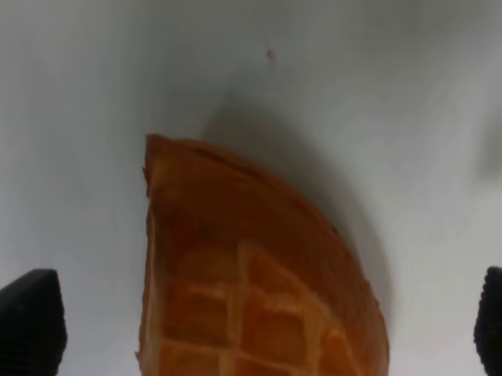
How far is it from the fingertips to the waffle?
10 mm
